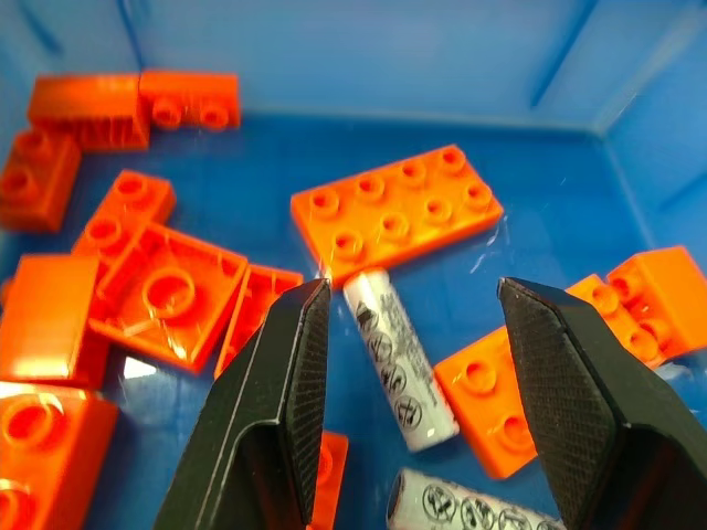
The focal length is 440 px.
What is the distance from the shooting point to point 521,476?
0.393 feet

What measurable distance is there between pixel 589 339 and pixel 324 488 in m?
0.072

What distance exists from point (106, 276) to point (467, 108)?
0.148m

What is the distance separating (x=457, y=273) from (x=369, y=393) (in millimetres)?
52

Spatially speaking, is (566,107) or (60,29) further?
(566,107)

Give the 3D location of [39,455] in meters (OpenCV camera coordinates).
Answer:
(-0.064, 0.040, 0.090)

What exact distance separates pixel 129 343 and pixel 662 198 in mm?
192

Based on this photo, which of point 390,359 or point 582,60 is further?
point 582,60

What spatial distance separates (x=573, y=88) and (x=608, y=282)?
82mm

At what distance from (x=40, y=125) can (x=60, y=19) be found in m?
0.034

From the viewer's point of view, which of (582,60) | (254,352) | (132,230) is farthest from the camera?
(582,60)

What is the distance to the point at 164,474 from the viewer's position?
0.110 meters

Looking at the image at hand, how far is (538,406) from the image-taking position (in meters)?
0.083

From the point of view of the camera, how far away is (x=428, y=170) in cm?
15.9

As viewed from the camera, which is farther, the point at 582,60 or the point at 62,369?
the point at 582,60

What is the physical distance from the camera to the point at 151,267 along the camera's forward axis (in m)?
0.125

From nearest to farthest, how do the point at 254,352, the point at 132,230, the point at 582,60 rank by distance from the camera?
the point at 254,352, the point at 132,230, the point at 582,60

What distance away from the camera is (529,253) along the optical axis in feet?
0.519

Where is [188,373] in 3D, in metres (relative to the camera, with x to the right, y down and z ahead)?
(-0.045, 0.031, 0.122)

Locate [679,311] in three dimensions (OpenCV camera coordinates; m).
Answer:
(0.104, 0.015, 0.135)

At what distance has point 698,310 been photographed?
0.447ft

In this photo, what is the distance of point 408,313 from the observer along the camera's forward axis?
140 millimetres

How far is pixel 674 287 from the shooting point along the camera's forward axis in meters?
0.139
